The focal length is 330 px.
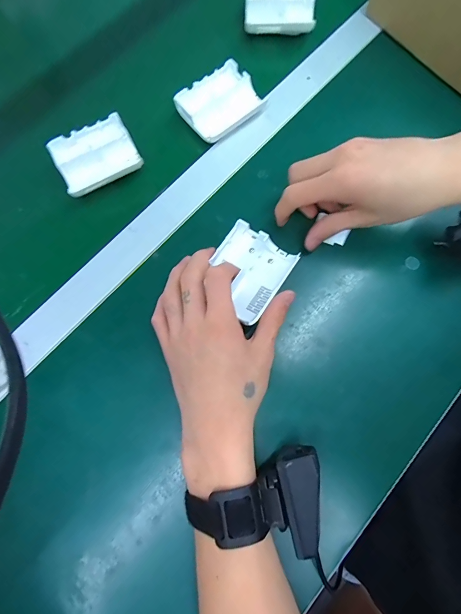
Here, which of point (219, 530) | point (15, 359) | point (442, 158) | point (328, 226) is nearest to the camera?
point (15, 359)

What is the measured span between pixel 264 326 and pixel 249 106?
0.826ft

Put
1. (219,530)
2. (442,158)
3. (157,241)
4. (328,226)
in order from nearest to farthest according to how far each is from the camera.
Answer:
(219,530)
(442,158)
(328,226)
(157,241)

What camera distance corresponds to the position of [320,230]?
0.306m

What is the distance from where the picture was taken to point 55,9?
2.402ft

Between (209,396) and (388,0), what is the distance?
454 mm

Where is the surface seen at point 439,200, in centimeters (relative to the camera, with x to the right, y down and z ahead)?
(16.1, -8.3, 25.3)

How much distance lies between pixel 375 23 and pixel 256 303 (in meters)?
0.379

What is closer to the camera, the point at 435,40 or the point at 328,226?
the point at 328,226

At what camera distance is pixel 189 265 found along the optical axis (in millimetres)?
291

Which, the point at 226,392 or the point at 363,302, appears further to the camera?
the point at 363,302

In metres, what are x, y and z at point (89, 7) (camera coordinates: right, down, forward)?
(-0.321, -0.682, 0.748)

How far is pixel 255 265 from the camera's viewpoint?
1.019 ft

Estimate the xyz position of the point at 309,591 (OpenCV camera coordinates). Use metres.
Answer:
(0.058, 0.209, 0.242)

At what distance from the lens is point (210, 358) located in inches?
9.68

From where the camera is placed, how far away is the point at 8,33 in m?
0.730

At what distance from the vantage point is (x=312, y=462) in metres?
0.240

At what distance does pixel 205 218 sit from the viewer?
339mm

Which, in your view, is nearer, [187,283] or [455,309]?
[187,283]

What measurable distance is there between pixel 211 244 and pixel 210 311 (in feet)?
0.359

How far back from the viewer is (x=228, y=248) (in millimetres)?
310

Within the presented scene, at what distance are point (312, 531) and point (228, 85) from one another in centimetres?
42.8

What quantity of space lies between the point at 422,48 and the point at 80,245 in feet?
1.481
